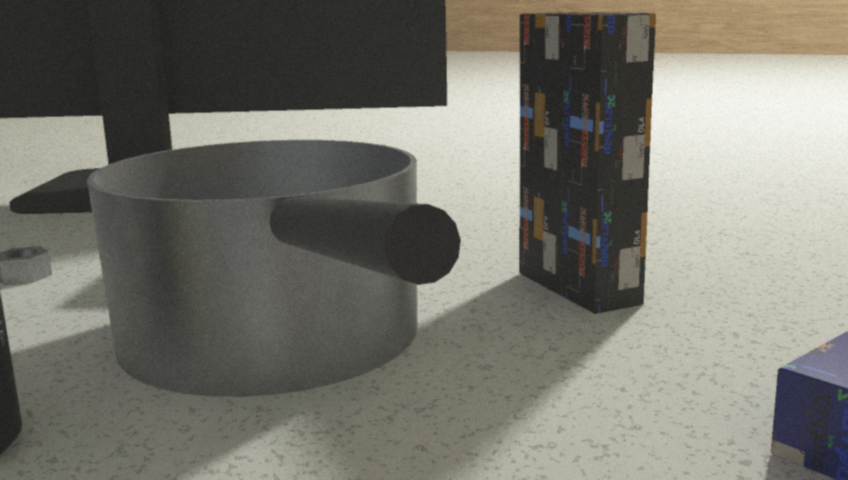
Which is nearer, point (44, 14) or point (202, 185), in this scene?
point (202, 185)

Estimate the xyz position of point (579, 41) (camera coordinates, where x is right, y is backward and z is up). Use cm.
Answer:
(8.5, -48.2, 10.9)

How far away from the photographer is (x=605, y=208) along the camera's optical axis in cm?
49.0

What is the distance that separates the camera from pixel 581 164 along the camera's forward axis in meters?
0.496

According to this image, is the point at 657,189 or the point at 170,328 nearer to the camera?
the point at 170,328

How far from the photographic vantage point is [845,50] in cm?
229.8

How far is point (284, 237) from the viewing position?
0.367 metres

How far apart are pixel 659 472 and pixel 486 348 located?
5.50 inches

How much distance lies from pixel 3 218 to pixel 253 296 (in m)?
0.479

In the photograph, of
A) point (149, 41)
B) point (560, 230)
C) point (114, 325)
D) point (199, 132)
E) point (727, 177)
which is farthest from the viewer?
point (199, 132)

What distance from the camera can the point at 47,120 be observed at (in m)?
1.432

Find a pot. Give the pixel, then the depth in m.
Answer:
(240, 274), 0.395 m

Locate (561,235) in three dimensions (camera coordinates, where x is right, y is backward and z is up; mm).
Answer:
(82, -526, 3)

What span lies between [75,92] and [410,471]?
2.087 feet

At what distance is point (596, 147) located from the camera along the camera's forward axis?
48.1cm

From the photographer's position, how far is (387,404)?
40.1 centimetres

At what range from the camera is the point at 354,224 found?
26.2 centimetres

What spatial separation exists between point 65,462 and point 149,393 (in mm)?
65

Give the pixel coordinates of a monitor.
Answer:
[207,66]
